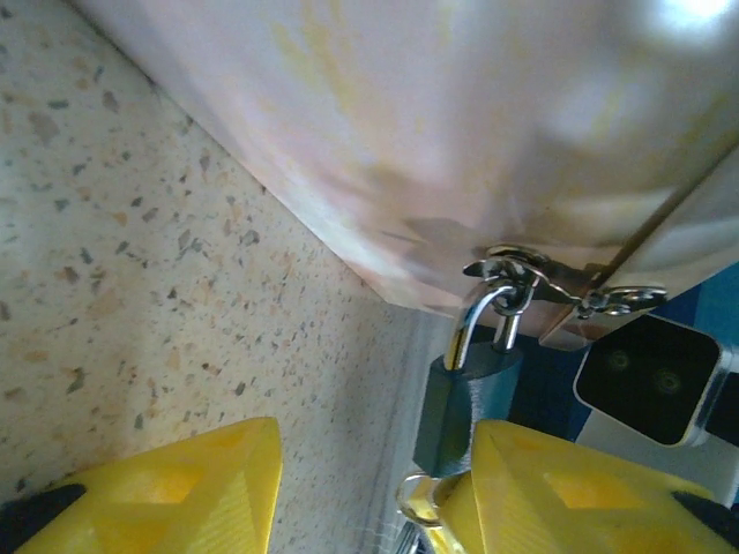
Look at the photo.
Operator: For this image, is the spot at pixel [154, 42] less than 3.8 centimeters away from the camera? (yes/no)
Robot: no
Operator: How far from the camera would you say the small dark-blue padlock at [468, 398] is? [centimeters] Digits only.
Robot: 9.3
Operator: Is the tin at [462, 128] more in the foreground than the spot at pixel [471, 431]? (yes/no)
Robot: yes
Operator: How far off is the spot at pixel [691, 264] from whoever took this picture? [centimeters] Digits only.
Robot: 7.0
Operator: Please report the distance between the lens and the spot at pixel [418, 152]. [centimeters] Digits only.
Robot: 6.5
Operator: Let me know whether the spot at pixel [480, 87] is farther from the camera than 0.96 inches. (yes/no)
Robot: yes
